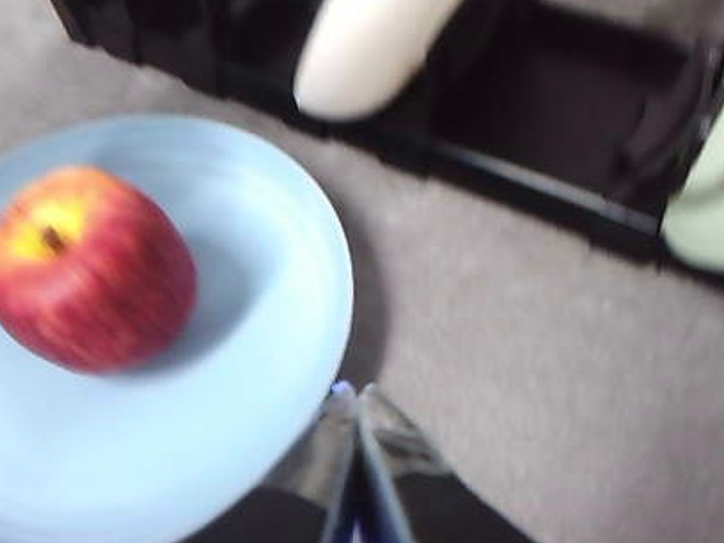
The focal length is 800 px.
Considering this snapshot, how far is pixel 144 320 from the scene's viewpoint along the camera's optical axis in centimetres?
28.3

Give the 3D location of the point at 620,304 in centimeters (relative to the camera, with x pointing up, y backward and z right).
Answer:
(-1.3, -31.1, 10.0)

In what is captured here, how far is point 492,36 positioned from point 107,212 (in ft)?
0.645

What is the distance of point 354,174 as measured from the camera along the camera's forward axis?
1.186 ft

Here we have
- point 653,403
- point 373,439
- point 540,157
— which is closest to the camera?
point 373,439

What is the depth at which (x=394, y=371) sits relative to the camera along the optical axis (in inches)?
12.05

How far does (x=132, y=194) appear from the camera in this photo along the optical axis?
0.952 feet

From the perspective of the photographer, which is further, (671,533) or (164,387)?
(164,387)

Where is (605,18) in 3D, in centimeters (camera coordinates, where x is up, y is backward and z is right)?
(11.8, -37.1, 11.3)

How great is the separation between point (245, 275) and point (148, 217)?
0.194 feet

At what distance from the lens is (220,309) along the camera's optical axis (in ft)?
1.072

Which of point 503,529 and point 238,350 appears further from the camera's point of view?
point 238,350

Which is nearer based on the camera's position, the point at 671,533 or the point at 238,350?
the point at 671,533

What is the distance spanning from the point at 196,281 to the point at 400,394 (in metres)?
0.092

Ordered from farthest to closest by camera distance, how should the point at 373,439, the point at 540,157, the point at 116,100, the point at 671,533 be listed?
the point at 116,100, the point at 540,157, the point at 671,533, the point at 373,439

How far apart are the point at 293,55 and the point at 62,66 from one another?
124 millimetres

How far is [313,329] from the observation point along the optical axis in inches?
12.08

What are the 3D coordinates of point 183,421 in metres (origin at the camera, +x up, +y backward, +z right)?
(-0.056, -0.300, -0.067)

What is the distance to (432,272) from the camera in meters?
0.329

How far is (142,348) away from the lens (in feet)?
0.952

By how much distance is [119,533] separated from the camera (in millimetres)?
273

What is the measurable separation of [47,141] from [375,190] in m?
0.149

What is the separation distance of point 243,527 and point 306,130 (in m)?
0.303
